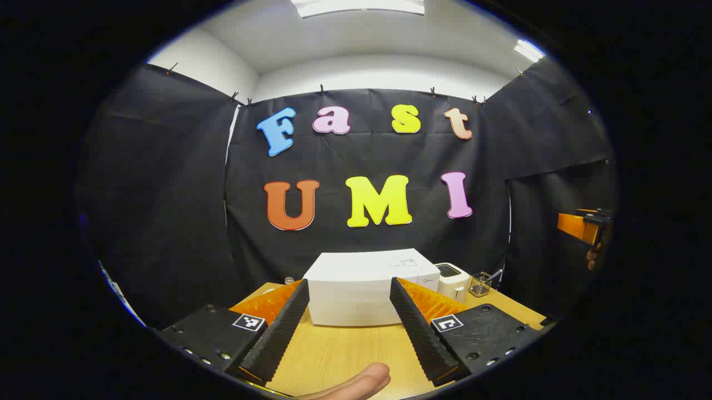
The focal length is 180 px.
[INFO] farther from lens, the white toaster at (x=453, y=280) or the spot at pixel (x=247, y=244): spot at pixel (x=247, y=244)
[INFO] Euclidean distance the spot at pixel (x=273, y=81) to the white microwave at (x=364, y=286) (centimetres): 168
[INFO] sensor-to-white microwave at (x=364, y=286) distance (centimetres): 43
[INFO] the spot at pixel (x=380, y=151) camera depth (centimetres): 96
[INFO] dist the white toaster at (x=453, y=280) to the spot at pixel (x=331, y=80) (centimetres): 154
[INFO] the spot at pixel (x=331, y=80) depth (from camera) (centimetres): 103
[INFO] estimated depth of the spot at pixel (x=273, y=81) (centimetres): 104
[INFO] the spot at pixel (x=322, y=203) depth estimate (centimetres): 92
